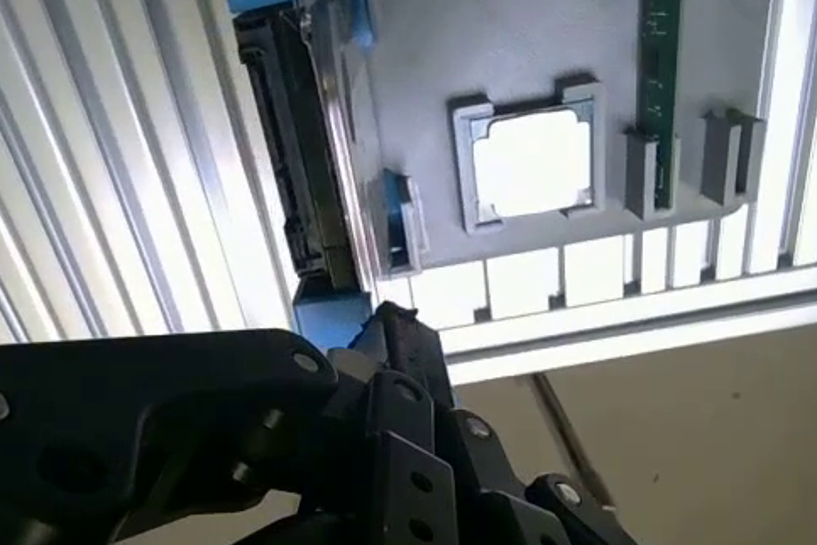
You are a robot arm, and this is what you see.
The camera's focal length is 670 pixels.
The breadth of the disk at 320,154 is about 1.4 cm.
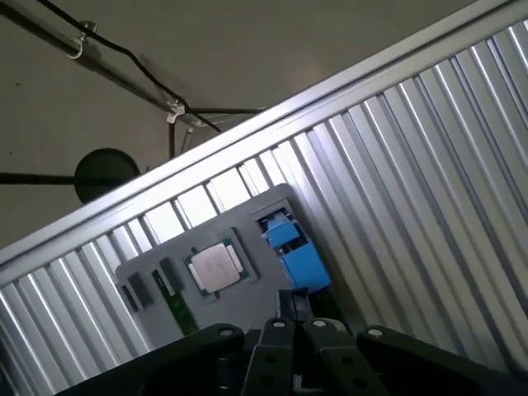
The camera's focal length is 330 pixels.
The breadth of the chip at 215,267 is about 4.8 cm.
